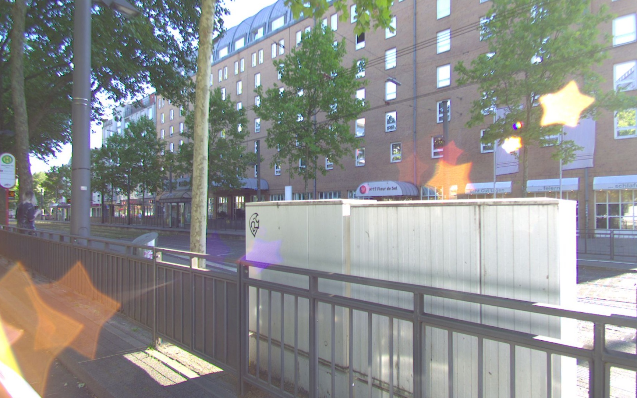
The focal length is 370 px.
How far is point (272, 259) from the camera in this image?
42.7 ft

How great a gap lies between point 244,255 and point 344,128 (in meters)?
8.77

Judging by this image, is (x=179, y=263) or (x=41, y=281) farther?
(x=179, y=263)

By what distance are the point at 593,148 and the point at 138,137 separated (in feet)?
126

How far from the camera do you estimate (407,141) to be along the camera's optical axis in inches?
1248

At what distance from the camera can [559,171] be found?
24.4 meters

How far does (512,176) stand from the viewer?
2619 cm

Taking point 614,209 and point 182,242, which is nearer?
point 182,242

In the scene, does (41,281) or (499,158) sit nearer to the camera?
(41,281)

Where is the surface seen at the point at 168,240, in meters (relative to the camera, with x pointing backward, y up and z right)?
(-23.47, -2.59, -9.68)

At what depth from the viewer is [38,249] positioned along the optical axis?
271 inches

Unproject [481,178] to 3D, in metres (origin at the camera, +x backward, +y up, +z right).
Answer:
(-27.58, 1.48, 12.10)

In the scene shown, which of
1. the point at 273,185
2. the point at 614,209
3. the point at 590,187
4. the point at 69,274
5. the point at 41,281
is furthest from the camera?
the point at 273,185

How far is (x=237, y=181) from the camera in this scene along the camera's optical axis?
29.3 m

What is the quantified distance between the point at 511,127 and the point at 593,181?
14698 millimetres

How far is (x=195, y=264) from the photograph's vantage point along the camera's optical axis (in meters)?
10.1

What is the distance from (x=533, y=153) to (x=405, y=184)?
30.2ft

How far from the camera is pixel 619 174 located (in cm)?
2241

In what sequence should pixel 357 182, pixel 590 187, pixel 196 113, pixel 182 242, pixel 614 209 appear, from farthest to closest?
pixel 357 182, pixel 614 209, pixel 590 187, pixel 182 242, pixel 196 113

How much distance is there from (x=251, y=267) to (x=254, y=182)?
14.4 metres

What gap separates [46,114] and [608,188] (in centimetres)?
3221

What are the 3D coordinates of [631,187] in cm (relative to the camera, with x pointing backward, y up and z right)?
(-2169, 64, 1813)

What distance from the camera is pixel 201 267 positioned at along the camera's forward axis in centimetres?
963
